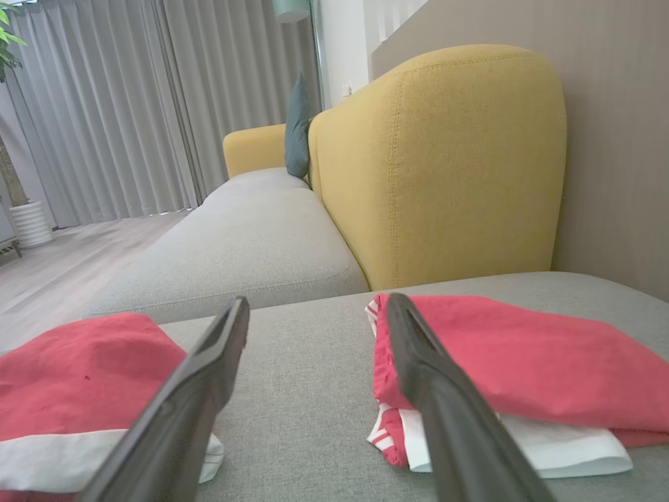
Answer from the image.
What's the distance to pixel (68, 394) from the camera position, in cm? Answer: That's 18.2 cm.
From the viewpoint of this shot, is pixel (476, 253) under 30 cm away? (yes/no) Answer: no
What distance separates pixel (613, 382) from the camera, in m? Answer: Depth: 0.223 m.
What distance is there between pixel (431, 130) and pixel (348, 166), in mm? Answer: That's roughly 298 mm.
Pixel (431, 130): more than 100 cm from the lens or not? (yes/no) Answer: no
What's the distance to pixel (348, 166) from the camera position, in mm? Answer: Depth: 795 mm.
